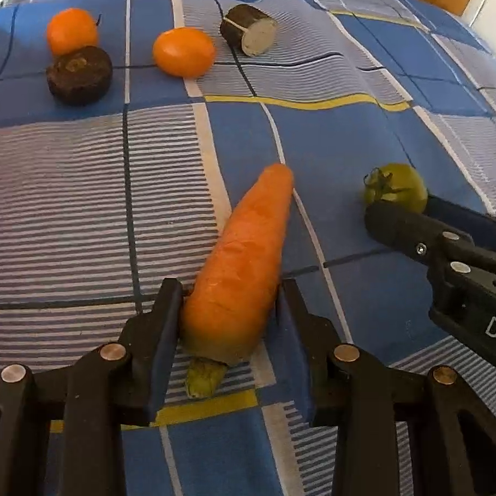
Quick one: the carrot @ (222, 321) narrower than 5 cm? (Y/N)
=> Y
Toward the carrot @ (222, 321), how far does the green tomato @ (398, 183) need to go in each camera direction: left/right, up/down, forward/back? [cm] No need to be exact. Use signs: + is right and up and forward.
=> -8, -5, -5
